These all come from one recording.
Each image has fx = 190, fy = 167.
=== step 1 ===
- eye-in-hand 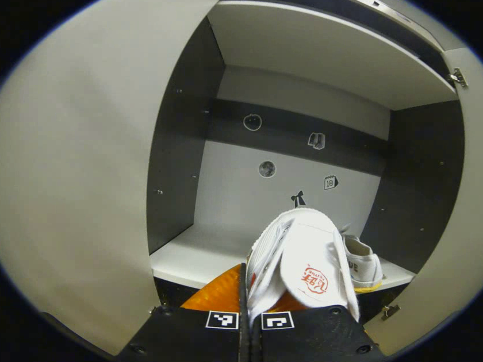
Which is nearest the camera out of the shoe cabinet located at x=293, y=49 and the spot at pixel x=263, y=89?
shoe cabinet located at x=293, y=49
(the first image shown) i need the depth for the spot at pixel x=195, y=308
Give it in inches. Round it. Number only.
3
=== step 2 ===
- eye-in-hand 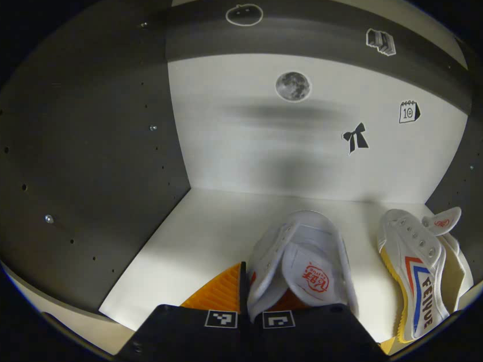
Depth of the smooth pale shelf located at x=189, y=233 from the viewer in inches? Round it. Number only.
9
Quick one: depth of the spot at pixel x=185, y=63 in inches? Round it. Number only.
7
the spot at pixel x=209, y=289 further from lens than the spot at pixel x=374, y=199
No.
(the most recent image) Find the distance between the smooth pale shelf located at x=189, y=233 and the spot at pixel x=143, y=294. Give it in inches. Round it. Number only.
4
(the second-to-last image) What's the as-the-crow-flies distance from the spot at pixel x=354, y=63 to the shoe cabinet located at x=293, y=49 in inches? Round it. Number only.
5
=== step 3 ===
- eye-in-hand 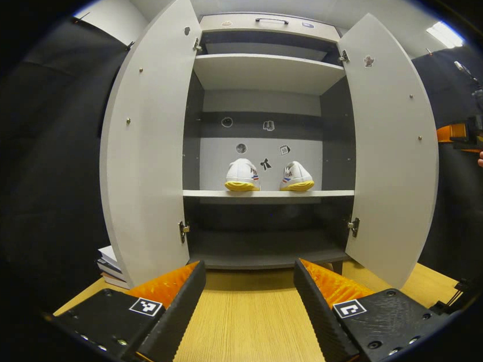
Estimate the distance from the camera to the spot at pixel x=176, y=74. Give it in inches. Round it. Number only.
13
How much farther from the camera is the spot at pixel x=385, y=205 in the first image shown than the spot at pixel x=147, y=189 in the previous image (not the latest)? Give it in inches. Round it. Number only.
7
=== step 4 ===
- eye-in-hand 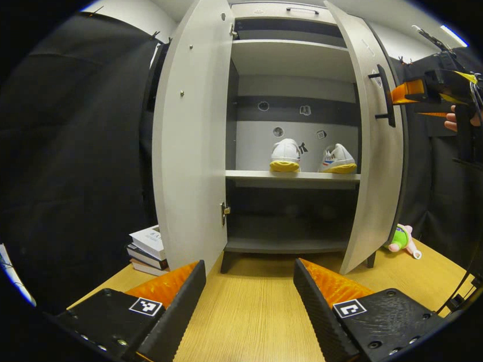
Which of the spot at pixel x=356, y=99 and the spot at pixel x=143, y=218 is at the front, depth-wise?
spot at pixel x=356, y=99
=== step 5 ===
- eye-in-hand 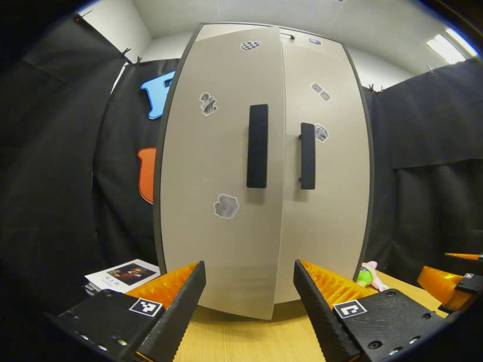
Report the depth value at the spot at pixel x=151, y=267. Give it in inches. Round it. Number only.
21
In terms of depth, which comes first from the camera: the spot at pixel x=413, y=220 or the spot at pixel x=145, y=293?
spot at pixel x=145, y=293
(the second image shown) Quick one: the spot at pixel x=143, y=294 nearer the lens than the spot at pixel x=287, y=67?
Yes.
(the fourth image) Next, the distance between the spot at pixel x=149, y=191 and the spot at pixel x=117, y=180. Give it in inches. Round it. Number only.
7
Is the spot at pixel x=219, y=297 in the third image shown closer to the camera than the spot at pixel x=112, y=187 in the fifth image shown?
Yes.
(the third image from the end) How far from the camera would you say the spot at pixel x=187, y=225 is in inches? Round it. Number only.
18
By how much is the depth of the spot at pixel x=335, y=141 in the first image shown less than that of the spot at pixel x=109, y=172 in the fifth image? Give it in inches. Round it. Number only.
12
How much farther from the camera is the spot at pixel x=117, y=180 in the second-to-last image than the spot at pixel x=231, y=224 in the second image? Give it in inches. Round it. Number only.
18
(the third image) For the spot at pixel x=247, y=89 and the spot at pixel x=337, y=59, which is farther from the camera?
spot at pixel x=247, y=89
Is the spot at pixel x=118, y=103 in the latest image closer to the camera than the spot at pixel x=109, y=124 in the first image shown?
No.
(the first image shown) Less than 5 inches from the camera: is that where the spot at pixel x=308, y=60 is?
No.
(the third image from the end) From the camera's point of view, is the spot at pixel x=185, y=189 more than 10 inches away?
Yes.
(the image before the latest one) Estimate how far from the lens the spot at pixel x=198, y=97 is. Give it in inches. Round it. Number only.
10
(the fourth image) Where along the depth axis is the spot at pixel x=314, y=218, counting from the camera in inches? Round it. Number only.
26
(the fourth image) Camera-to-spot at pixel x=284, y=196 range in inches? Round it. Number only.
28
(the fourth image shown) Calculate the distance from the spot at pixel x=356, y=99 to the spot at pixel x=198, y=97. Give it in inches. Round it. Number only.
26
